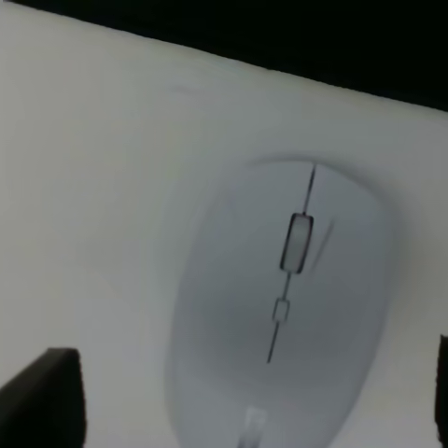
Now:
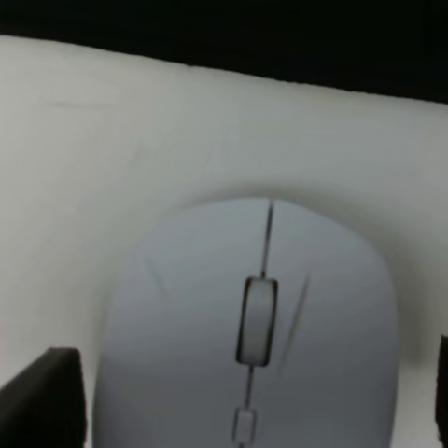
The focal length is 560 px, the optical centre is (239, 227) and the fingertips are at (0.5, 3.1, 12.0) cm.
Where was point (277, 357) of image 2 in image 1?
[308, 269]
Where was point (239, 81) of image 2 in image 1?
[301, 83]
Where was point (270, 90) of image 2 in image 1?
[321, 90]
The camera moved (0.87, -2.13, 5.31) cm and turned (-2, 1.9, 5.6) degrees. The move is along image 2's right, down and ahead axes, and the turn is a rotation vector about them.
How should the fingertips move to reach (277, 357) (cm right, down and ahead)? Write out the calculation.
In image 1: (308, 269)
Lens distortion: small
Corrected for the turn = (308, 269) rotated by (2, -1.9, -5.6) degrees = (292, 243)
Disparity in y = 243 - 357 = -114 px
Pixels from centre = 243 - 227 = 16 px
Depth = (focal length * move down - pixels from centre * move ahead) / disparity = (560 * (-2.13) - 16 * 5.31) / (-114) = (-1192.8 - 84.96) / (-114) = -1277.76 / (-114) = 11.2 cm
Right of the camera = (x - centre x) * depth / focal length = (277 - 239) * 11.2 / 560 = 0.8 cm
Down from the camera = (y - centre y) * depth / focal length = (357 - 227) * 11.2 / 560 = 2.6 cm
Offset = (right, down, depth) - fingertips = (0.8, 2.6, 11.2) - (0.5, 3.1, 12.0) = (0.3, -0.5, -0.8) cm
Between the fingers? yes
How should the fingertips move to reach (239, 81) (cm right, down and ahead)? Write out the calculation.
In image 1: (301, 83)
Lens distortion: small
Corrected for the turn = (301, 83) rotated by (2, -1.9, -5.6) degrees = (267, 58)
Disparity in x = 267 - 239 = 28 px
Pixels from centre = 267 - 239 = 28 px
Depth = (focal length * move right - pixels from centre * move ahead) / disparity = (560 * 0.87 - 28 * 5.31) / 28 = (487.2 - 148.68) / 28 = 338.52 / 28 = 12.1 cm
Right of the camera = (x - centre x) * depth / focal length = (239 - 239) * 12.1 / 560 = 0.0 cm
Down from the camera = (y - centre y) * depth / focal length = (81 - 227) * 12.1 / 560 = -3.2 cm
Offset = (right, down, depth) - fingertips = (0.0, -3.2, 12.1) - (0.5, 3.1, 12.0) = (-0.5, -6.3, 0.1) cm
Between the fingers? no
